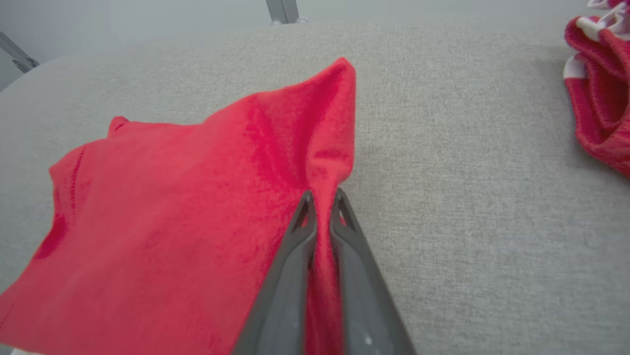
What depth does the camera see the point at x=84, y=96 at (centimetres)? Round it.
Approx. 28 cm
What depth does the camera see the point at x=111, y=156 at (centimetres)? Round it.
Approx. 16 cm
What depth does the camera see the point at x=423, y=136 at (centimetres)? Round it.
Approx. 17 cm
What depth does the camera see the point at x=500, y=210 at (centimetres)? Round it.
Approx. 14 cm
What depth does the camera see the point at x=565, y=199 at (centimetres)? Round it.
Approx. 13 cm
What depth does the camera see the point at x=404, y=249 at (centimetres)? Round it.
Approx. 13 cm
